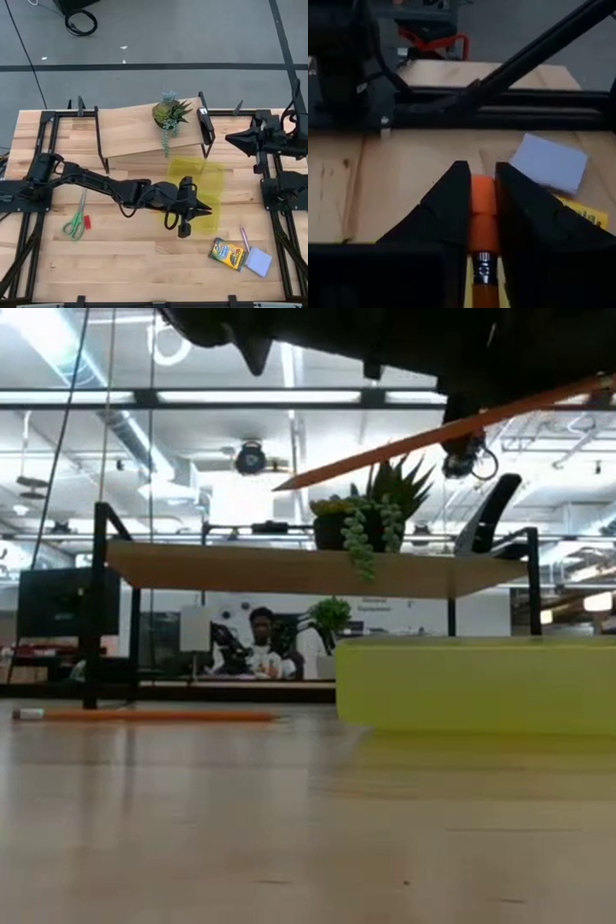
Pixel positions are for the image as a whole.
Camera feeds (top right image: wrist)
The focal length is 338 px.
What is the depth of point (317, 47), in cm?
34.4
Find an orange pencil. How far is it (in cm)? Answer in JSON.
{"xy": [482, 206], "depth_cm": 9.5}
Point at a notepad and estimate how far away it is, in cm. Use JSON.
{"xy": [548, 159], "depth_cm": 38.4}
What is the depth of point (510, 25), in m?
3.19
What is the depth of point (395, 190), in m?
0.35
